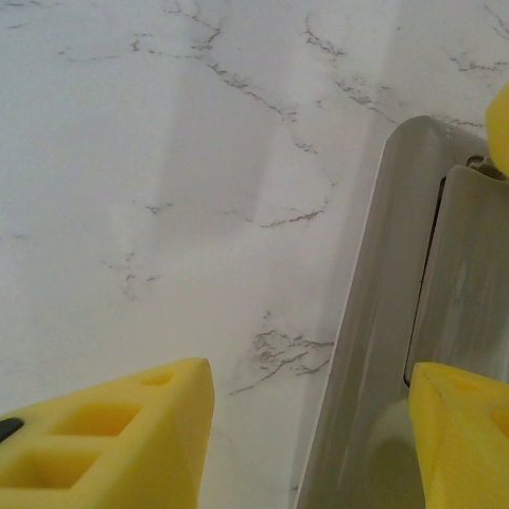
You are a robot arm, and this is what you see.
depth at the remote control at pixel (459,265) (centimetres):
10.4
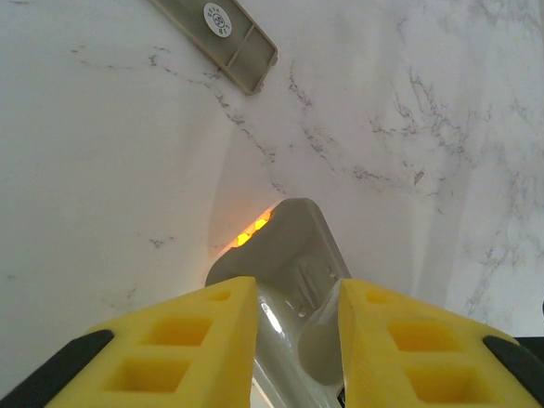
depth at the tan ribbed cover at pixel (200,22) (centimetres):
11.3
